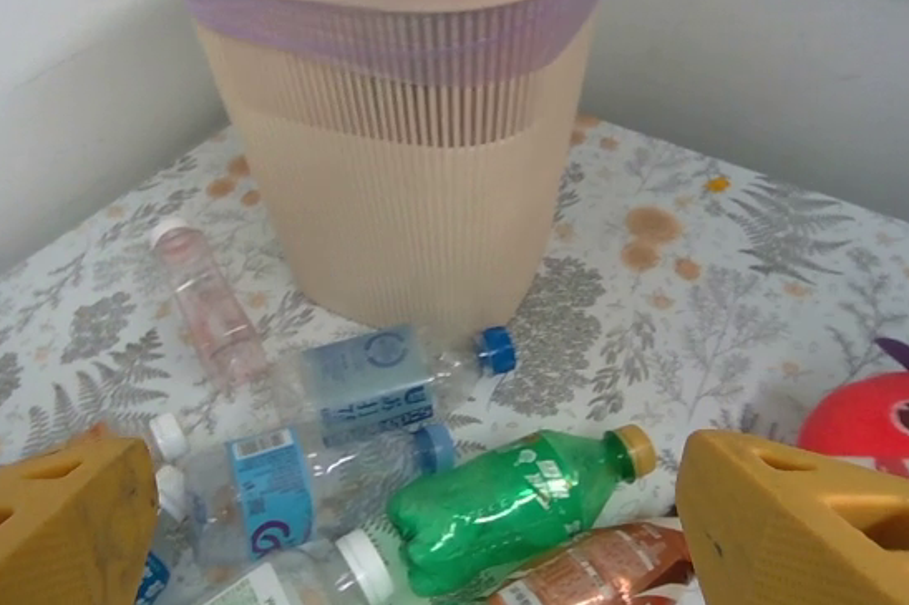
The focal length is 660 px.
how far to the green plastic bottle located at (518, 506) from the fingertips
29.0 centimeters
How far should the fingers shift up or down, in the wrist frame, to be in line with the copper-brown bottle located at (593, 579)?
down 22.4 centimeters
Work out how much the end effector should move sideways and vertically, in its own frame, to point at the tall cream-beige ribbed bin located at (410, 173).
left 0.1 centimeters and down 5.9 centimeters
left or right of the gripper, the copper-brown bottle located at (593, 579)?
right
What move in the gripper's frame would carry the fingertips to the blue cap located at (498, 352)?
right 6.0 centimeters, down 19.7 centimeters and forward 29.4 centimeters
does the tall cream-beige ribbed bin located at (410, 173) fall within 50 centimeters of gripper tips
yep
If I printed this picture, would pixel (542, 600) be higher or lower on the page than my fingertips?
lower
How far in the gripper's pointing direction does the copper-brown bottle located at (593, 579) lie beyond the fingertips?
14.6 centimeters
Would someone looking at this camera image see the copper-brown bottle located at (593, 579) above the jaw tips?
nope
